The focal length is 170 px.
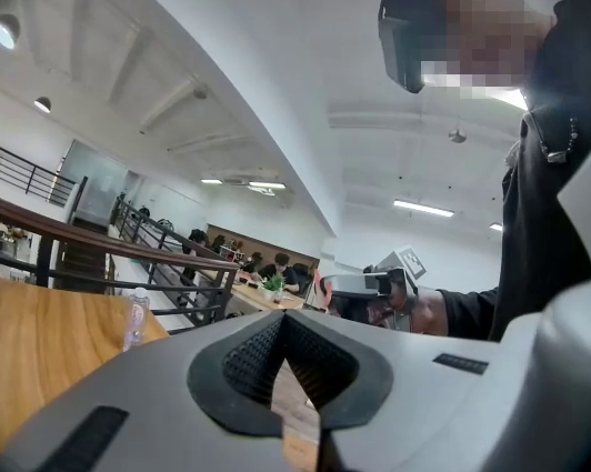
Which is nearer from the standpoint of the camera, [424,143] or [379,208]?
[424,143]

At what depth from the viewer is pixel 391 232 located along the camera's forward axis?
3776 mm

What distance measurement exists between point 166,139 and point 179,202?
7.039 feet

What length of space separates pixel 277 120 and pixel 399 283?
4.890ft

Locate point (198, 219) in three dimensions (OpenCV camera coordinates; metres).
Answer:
(-3.543, -0.586, 5.540)

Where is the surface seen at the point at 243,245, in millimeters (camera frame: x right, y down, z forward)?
(-1672, 334, 5279)

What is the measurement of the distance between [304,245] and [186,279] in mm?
3325

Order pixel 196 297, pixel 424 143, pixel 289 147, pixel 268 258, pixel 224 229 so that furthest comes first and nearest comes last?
1. pixel 224 229
2. pixel 268 258
3. pixel 424 143
4. pixel 196 297
5. pixel 289 147

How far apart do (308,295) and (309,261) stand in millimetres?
904

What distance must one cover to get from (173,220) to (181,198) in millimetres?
826

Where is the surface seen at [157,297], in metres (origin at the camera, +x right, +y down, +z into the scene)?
(-1.712, 0.793, 1.663)

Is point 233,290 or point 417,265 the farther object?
point 233,290

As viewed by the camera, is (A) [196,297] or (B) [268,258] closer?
(A) [196,297]

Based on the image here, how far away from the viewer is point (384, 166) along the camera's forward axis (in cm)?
274.2

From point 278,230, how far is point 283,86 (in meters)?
3.923

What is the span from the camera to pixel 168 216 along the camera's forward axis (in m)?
4.747

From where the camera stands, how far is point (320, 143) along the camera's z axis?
2.158 m

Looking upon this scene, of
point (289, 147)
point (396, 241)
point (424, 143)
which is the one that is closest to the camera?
point (289, 147)

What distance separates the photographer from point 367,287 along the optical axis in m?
0.217

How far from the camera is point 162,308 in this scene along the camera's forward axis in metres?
1.512

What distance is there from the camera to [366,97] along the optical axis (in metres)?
1.683

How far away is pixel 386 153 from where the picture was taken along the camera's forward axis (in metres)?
2.464

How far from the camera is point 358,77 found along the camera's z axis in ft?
4.754
